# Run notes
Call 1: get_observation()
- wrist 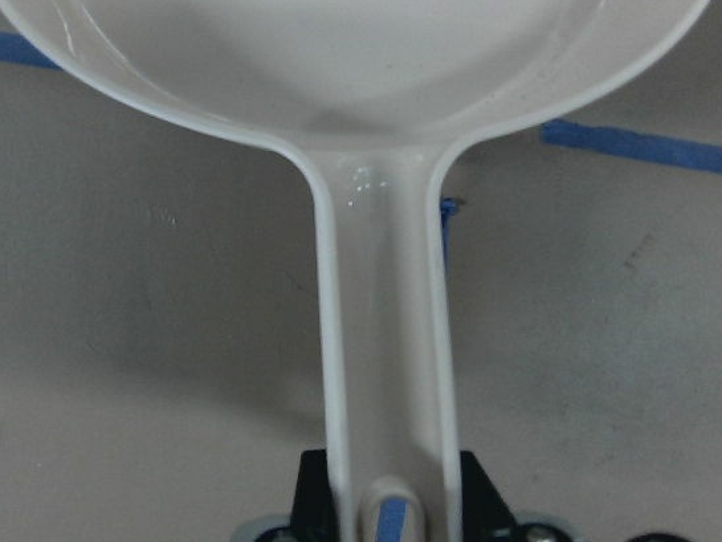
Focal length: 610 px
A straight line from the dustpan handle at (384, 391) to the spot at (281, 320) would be 0.094m long.
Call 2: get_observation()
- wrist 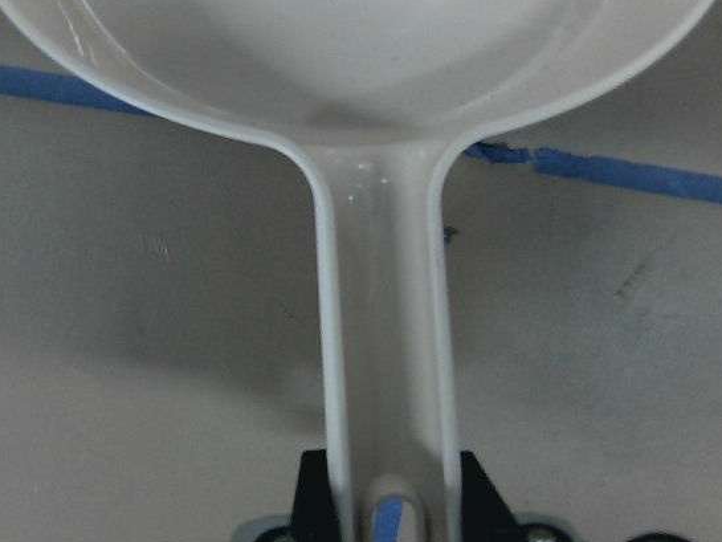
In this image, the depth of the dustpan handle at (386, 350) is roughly 0.148m.
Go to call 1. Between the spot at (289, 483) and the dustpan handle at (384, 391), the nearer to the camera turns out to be the dustpan handle at (384, 391).
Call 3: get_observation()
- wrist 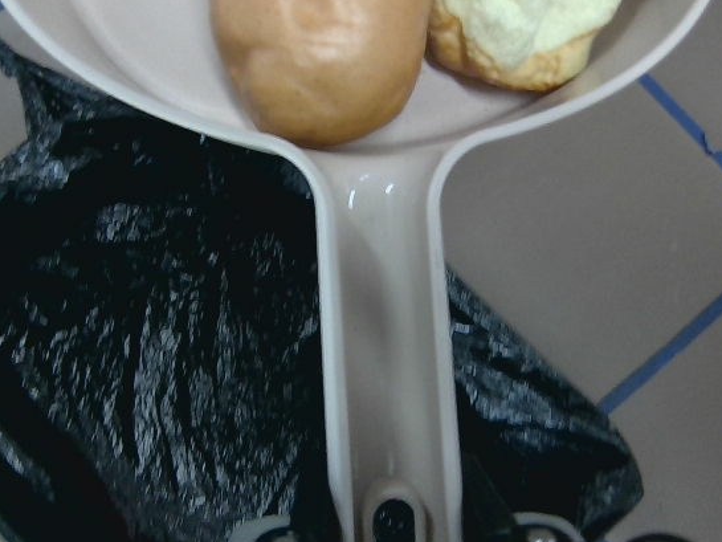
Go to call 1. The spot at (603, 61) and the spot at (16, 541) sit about 0.266m from each other.
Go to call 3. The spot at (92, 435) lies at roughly 0.333m from the camera.
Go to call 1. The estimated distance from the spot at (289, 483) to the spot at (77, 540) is 0.085m.
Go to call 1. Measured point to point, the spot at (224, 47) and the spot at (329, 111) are 0.041m apart.
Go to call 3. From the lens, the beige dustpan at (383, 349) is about 0.146m away.
